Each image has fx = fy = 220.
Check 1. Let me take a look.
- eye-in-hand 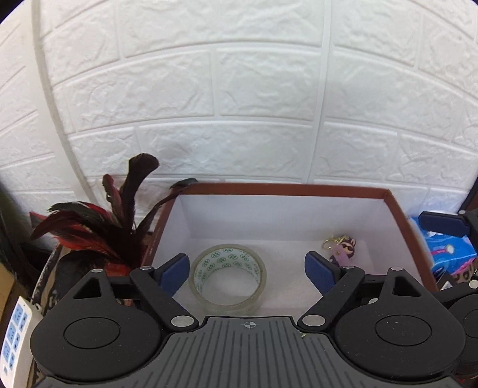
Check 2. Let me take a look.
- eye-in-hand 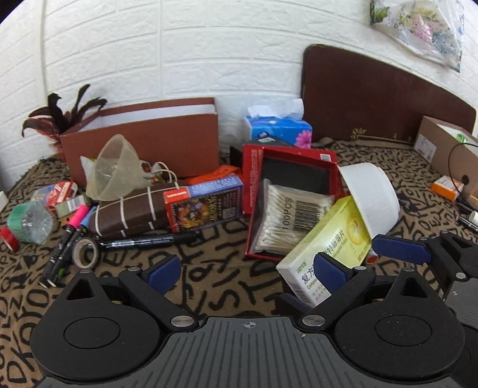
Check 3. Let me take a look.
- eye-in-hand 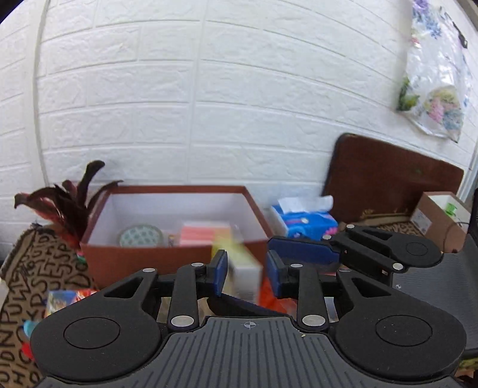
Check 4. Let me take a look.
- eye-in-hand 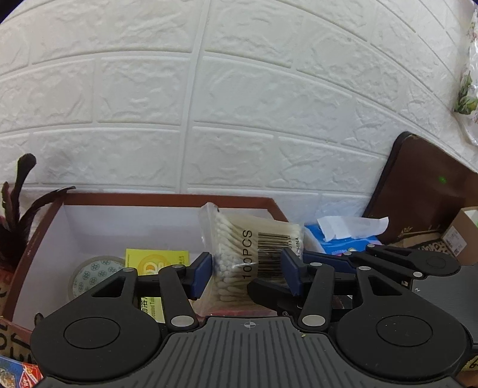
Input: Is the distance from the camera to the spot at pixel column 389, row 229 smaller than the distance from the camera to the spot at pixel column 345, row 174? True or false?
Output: false
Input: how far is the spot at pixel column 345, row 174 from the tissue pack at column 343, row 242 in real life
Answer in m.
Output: 0.103 m
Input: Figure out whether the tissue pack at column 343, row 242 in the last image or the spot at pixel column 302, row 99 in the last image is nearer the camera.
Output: the spot at pixel column 302, row 99 in the last image
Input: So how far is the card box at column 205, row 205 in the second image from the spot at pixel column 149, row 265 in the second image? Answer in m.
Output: 0.095 m
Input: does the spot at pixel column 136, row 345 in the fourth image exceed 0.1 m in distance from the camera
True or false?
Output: false
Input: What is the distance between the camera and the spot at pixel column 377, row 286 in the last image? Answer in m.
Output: 0.080 m
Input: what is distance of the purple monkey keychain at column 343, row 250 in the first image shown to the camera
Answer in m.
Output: 0.274 m
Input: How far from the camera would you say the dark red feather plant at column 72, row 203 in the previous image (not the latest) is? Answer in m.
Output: 0.275 m
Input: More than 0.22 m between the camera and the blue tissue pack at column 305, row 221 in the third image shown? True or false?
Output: true
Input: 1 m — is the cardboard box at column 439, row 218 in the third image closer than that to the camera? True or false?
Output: true
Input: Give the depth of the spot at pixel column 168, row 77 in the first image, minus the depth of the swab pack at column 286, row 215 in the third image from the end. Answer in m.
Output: -0.049 m
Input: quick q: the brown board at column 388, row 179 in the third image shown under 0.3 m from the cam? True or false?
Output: false
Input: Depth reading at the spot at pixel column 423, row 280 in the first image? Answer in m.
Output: 0.167 m
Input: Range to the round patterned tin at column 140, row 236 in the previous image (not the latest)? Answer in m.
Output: 0.395 m
